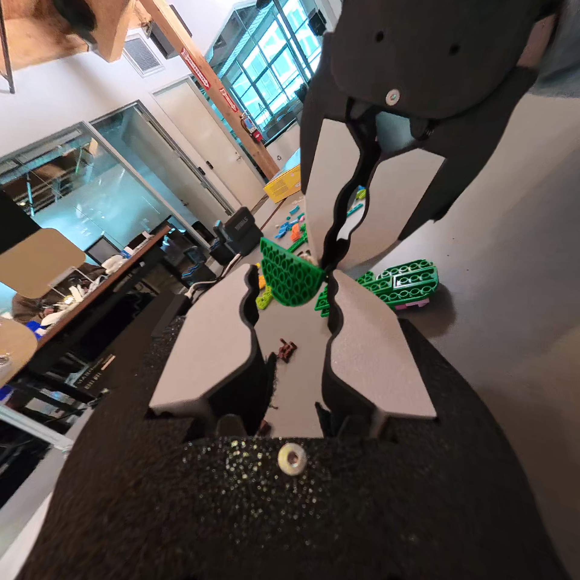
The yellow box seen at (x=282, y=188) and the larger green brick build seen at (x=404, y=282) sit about 61.3 cm from each other.
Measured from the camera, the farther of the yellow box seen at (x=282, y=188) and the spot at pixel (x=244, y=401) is the yellow box seen at (x=282, y=188).
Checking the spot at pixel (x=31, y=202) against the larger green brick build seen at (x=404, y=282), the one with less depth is the larger green brick build seen at (x=404, y=282).
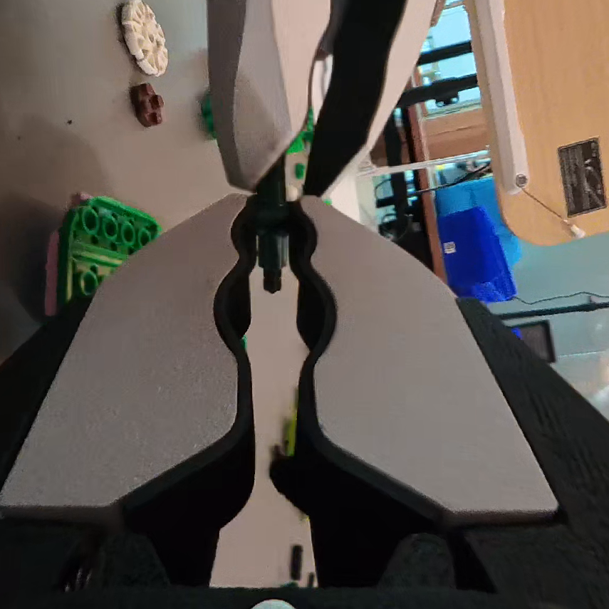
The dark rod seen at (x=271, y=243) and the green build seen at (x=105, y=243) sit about 4.9 cm from each other.
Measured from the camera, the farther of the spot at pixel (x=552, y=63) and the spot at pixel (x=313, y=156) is the spot at pixel (x=552, y=63).
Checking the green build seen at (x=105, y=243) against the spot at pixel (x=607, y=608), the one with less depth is the spot at pixel (x=607, y=608).
